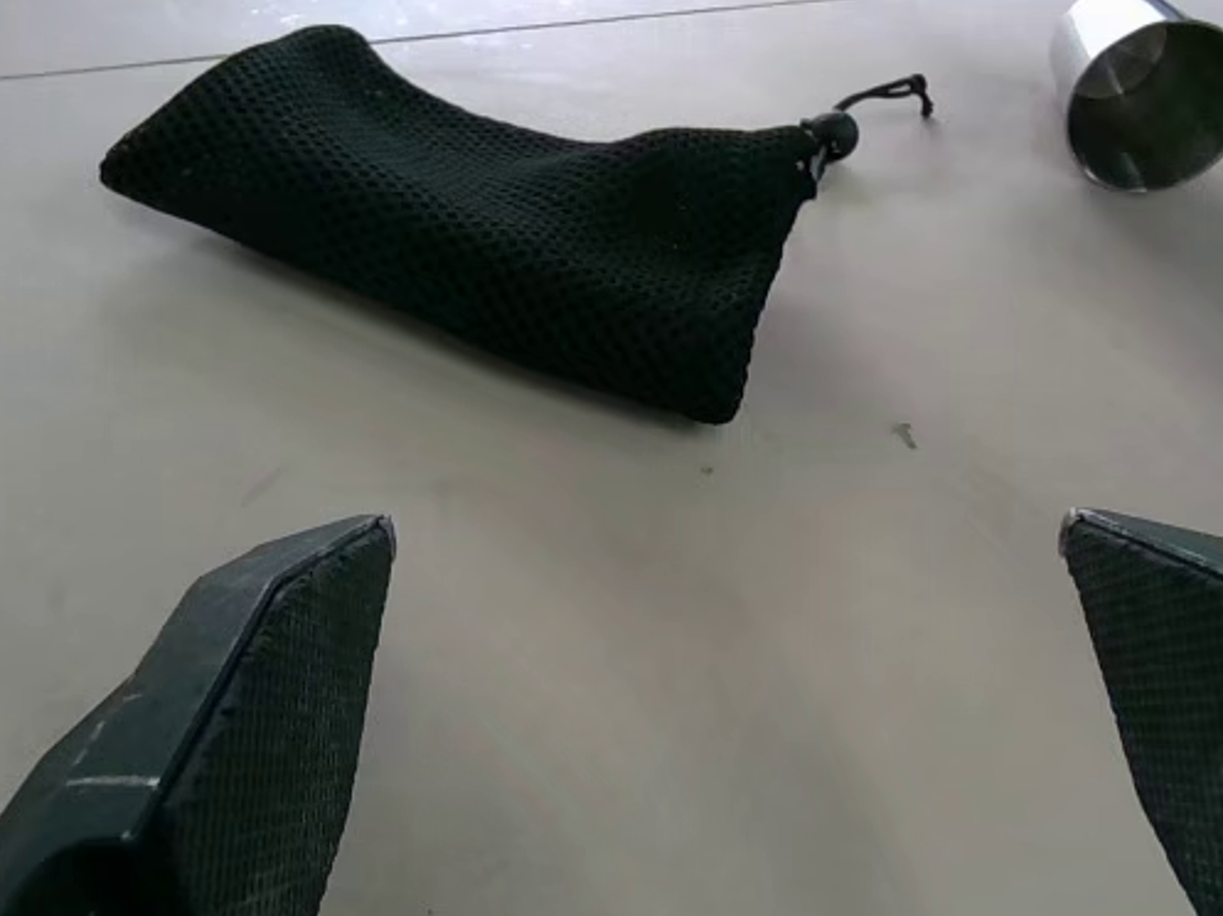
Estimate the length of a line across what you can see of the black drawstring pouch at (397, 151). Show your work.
Real span ≈ 13.6 cm
Endpoints: (188, 87), (775, 269)
Span in the image = √((775 − 188)² + (269 − 87)²) = 615 px
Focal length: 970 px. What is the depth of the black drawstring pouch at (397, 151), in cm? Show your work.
Depth = focal length × real span / span in the image = 970 × 13.6 / 615 = 21.5 cm
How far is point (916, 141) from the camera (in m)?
0.333
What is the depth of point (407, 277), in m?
0.205
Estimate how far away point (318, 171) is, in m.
0.207
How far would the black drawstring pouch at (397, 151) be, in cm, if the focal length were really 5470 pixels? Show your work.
Depth = focal length × real span / span in the image = 5470 × 13.6 / 615 = 121.0 cm
